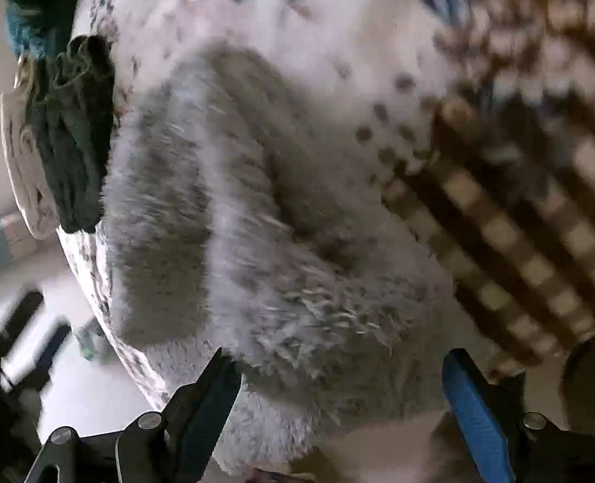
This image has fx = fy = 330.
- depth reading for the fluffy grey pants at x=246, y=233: 12.6 cm
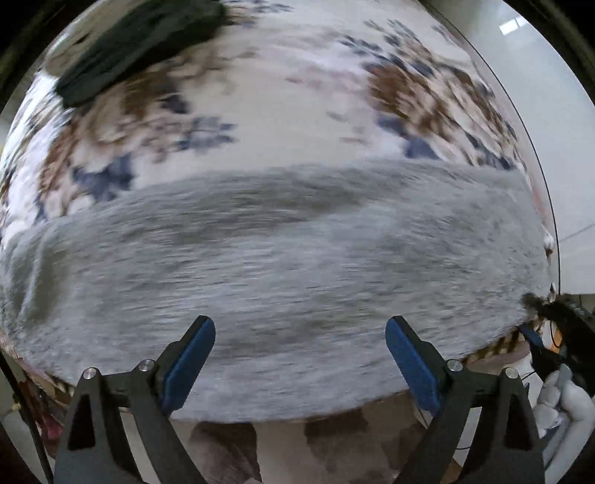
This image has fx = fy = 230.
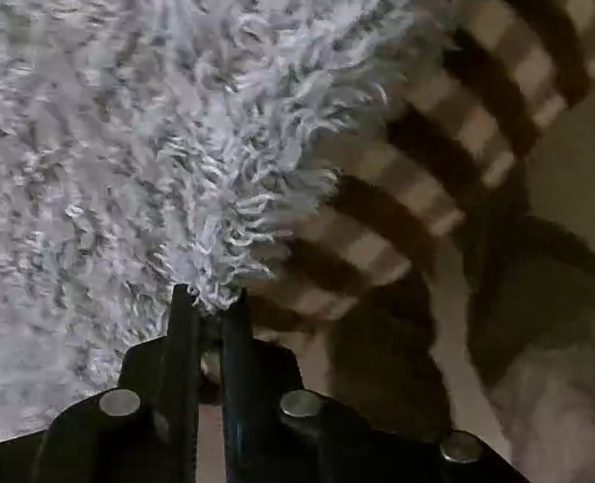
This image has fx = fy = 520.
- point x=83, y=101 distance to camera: 12.3 cm
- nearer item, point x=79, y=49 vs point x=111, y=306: Point x=79, y=49
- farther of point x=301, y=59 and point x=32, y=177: Point x=32, y=177
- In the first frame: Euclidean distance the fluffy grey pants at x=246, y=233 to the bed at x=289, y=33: 13.8 cm
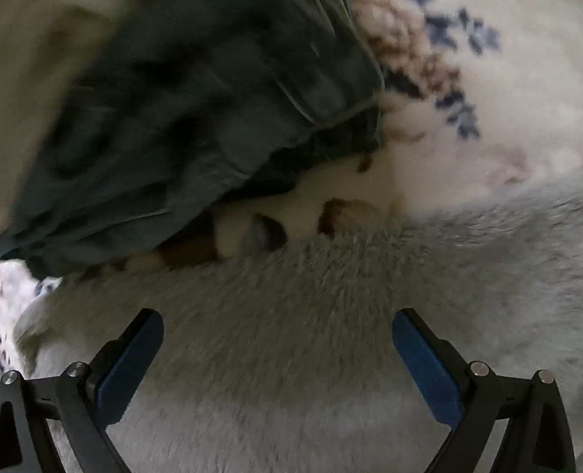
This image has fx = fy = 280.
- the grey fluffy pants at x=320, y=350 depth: 15.9 cm
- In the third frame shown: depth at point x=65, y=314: 14.9 cm
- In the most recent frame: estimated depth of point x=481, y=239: 14.3 cm
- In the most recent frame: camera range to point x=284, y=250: 17.1 cm
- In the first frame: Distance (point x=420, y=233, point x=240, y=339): 12.0 cm
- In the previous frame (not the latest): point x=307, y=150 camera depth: 11.0 cm
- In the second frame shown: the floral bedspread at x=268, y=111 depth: 22.9 cm
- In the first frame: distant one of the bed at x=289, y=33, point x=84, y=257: Point x=84, y=257
